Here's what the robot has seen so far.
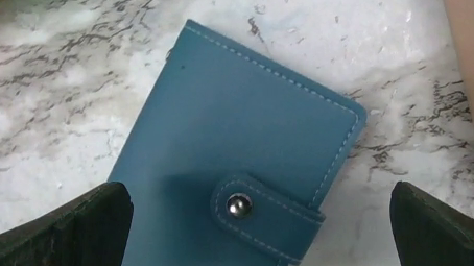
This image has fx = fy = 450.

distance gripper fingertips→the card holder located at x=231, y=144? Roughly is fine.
1 inch
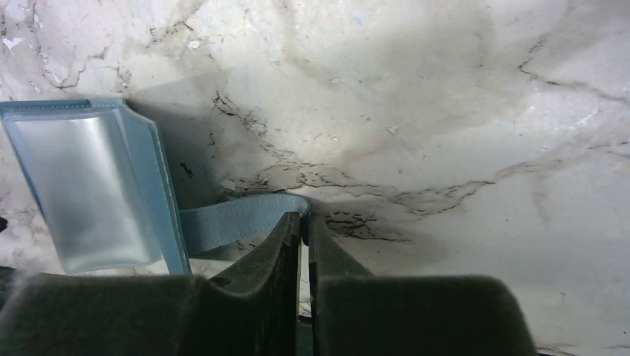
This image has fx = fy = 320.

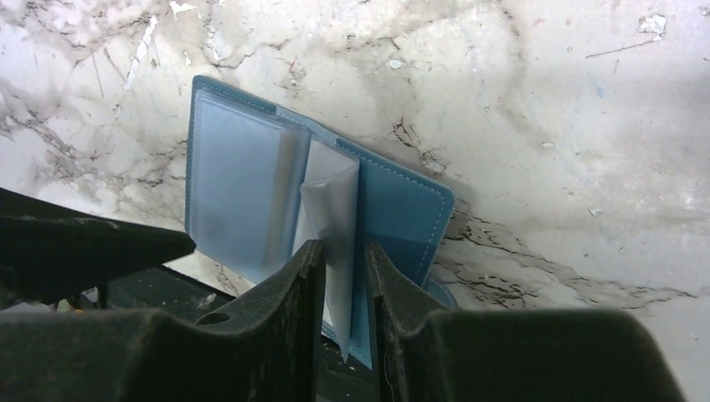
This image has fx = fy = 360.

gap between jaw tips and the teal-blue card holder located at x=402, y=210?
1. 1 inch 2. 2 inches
1.
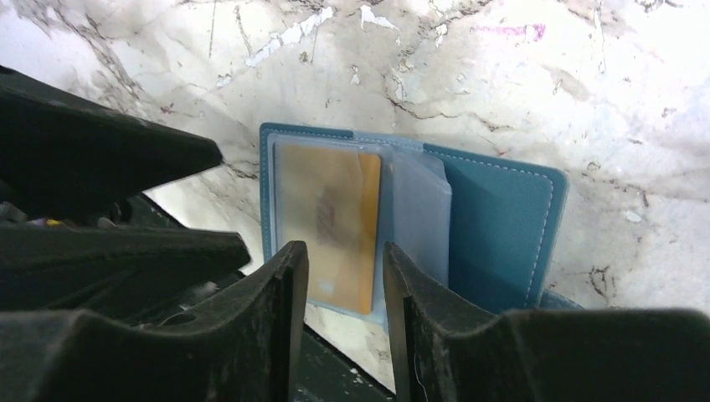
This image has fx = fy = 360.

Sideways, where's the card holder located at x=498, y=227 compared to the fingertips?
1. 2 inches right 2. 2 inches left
1.
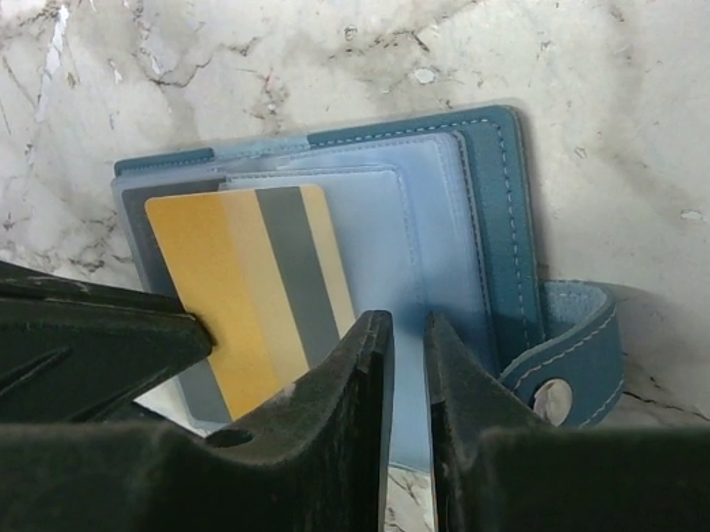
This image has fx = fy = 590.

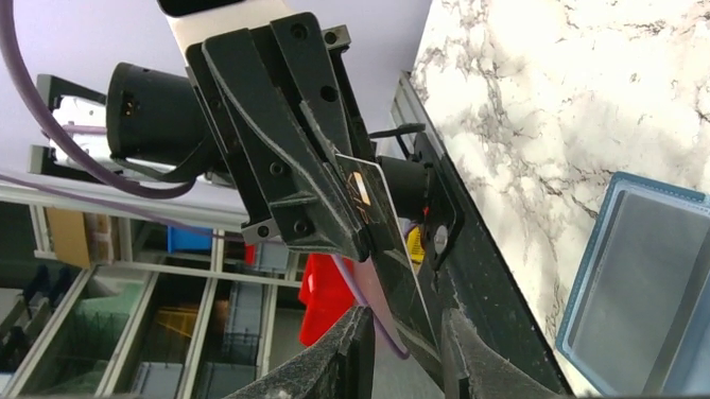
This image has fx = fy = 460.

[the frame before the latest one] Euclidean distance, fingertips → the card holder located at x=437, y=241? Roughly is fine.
1 inch
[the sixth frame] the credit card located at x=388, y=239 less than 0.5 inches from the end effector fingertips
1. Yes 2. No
2.
